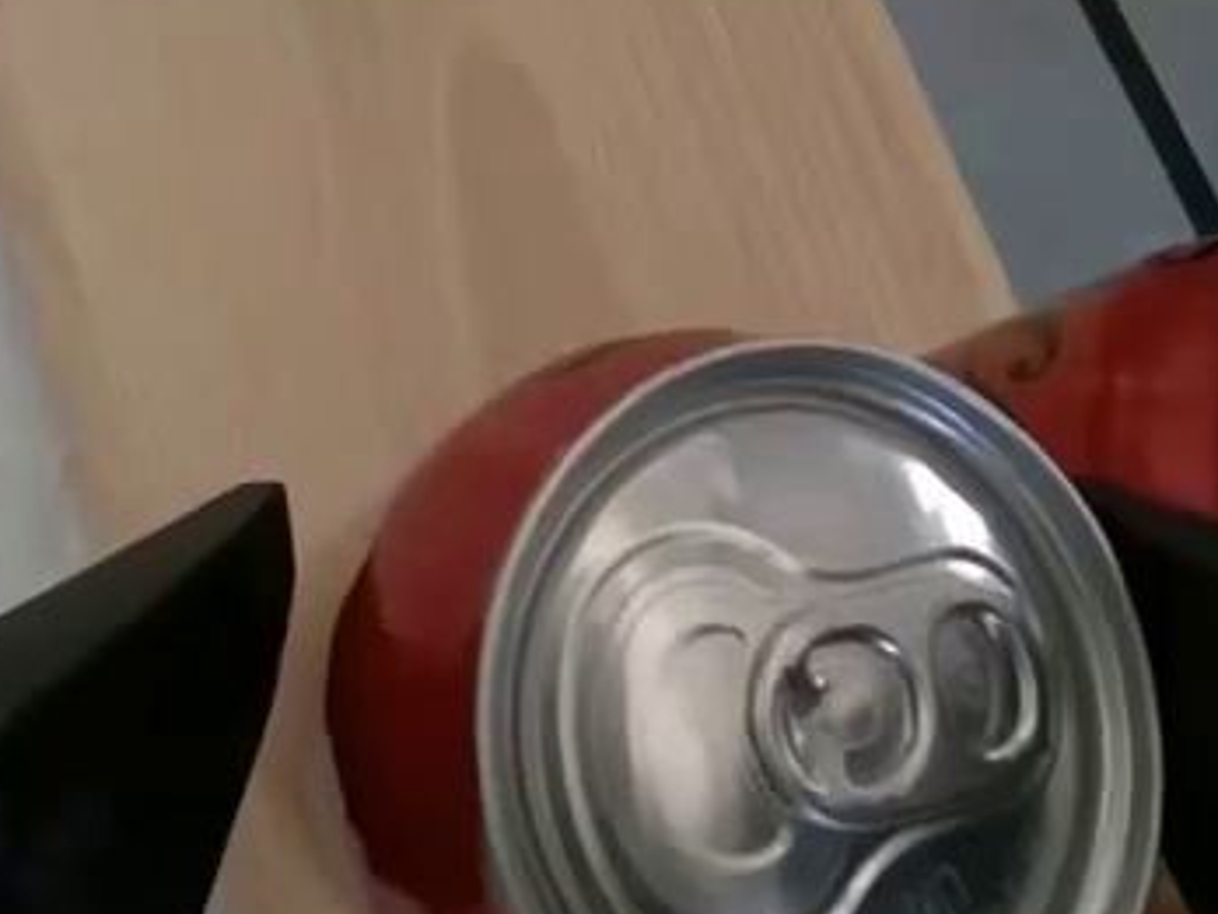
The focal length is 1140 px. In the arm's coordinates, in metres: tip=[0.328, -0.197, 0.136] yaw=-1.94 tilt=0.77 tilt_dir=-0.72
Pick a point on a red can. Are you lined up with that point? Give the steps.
Red can: at (757, 656)
Going straight down, the gripper lands at: (667, 544)
Gap right in the picture ≈ -0.004 m
Gap up in the picture ≈ -0.014 m
Picture right, in the arm's axes = (cos(yaw), sin(yaw)) = (cos(-1.94), sin(-1.94)) = (-0.361, -0.933)
Picture up, in the arm's axes = (-sin(yaw), cos(yaw)) = (0.933, -0.361)
Move = gap right * picture right + gap up * picture up = -0.004 * (-0.361, -0.933) + (-0.014) * (0.933, -0.361) = (-0.012, 0.009) m
New position = tip + move = (0.328, -0.197) + (-0.012, 0.009) = (0.316, -0.188) m
Length of the move = sqrt((-0.012)^2 + 0.009^2) = 0.015 m
Lined up (within 0.02 m)? 0.015 < 0.02, so yes
